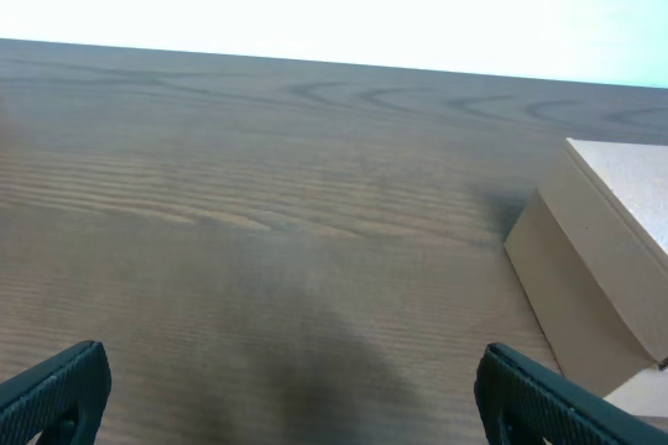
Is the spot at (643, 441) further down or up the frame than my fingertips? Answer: In the frame, the spot at (643, 441) appears further down.
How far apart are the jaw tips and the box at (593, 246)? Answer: The fingertips are 8.4 in from the box at (593, 246).
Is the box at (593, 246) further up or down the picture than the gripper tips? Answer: The box at (593, 246) is further up in the picture.
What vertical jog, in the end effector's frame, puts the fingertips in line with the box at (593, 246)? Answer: The gripper's vertical error to the box at (593, 246), expressed in its own frame, is 1.5 in down.
